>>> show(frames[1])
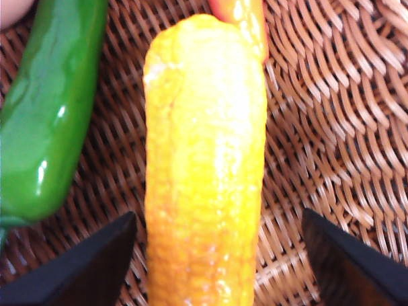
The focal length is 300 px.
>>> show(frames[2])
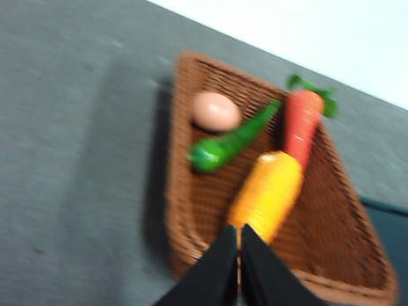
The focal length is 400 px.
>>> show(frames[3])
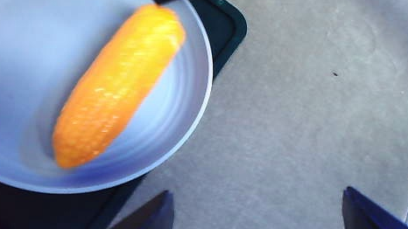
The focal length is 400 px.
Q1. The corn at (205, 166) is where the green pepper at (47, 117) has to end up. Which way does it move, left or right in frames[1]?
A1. right

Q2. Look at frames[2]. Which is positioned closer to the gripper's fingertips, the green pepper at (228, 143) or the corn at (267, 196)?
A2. the corn

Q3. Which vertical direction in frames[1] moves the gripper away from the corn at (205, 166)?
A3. down

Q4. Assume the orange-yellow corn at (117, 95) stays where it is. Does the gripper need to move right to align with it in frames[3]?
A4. no

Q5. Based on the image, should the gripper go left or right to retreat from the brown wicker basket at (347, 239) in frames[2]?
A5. left

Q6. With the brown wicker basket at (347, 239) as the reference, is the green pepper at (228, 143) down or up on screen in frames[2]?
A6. up

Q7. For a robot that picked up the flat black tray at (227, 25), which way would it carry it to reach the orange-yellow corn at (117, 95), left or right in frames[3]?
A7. left

